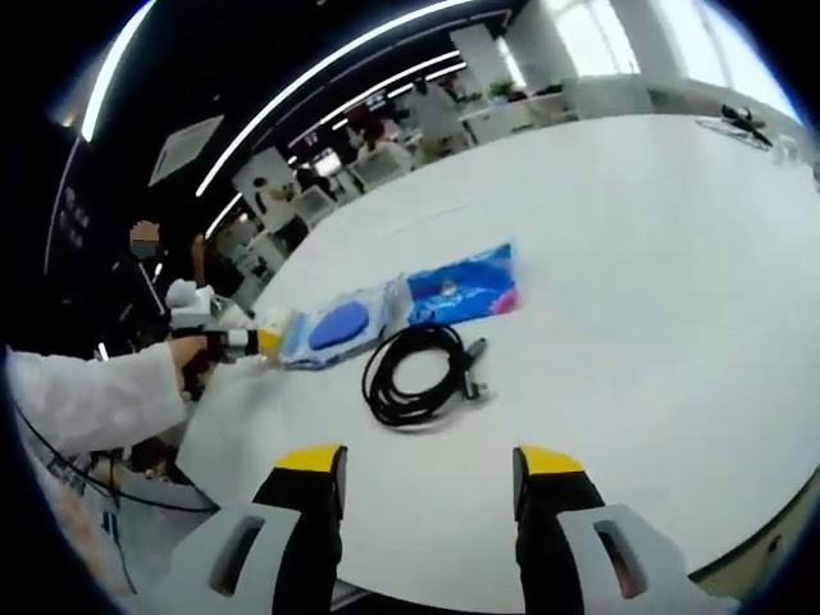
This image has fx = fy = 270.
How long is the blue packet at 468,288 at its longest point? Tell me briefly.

close to 11.7cm

